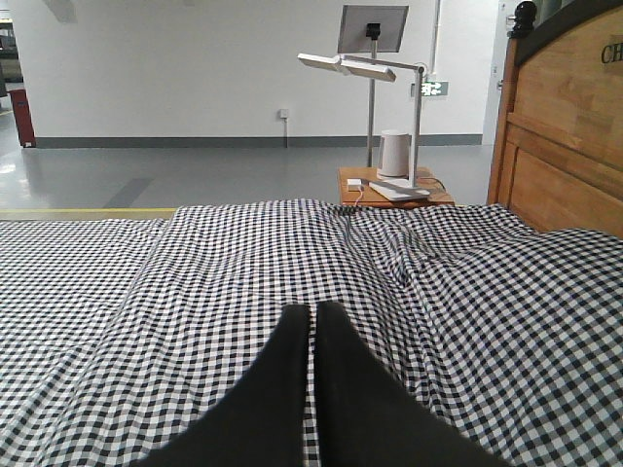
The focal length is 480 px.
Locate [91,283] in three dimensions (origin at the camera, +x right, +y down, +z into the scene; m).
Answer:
(-0.520, 0.153, 1.134)

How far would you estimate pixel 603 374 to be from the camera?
61.4 centimetres

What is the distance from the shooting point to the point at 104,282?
1139 millimetres

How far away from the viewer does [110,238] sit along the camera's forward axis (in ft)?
4.551

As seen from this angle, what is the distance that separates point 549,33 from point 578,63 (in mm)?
156

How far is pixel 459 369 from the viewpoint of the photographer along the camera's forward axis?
76.4 cm

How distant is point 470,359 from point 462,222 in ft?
2.258

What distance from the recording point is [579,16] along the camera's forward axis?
41.49 inches

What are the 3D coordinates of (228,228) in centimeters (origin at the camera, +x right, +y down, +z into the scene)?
(-22.4, 2.5, 127.2)

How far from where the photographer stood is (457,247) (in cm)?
125.0

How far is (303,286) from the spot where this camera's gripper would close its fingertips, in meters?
0.826

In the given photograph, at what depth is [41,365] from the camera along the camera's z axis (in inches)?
33.59

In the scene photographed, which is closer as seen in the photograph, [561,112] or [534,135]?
[561,112]

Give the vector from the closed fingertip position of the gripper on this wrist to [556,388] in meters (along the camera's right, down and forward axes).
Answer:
(0.318, 0.192, 0.513)

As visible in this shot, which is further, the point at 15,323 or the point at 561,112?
the point at 561,112

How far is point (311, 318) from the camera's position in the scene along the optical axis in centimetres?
10.5

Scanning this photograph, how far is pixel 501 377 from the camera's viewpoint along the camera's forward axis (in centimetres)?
70.4

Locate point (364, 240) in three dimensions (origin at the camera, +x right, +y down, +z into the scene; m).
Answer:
(0.138, 0.059, 1.271)

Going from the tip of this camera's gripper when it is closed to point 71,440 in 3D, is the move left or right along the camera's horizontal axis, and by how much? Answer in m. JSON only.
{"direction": "left", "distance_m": 0.299}

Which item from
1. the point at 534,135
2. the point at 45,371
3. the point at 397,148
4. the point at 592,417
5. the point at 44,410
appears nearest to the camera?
the point at 592,417

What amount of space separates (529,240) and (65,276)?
1.044 m

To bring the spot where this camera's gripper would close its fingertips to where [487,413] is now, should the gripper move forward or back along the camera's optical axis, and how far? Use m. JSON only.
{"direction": "forward", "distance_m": 0.547}

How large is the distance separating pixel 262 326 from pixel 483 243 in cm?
70.6

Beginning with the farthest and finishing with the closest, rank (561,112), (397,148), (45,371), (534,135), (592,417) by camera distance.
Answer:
1. (397,148)
2. (534,135)
3. (561,112)
4. (45,371)
5. (592,417)

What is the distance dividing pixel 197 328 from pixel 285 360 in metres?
0.783

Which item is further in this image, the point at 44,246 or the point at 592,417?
the point at 44,246

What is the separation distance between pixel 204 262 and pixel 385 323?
0.462 m
